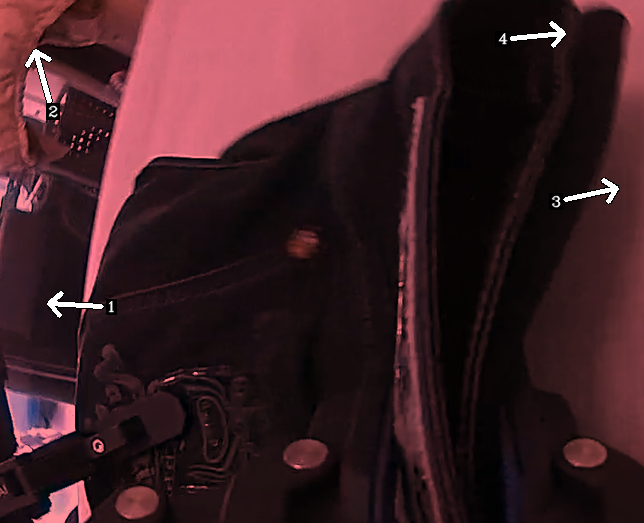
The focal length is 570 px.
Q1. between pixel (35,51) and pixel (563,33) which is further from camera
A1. pixel (35,51)

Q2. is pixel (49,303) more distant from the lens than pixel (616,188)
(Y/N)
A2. Y

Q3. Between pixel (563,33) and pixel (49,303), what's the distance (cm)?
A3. about 177.5 cm

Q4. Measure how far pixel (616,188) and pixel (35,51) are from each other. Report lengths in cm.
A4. about 166.2 cm

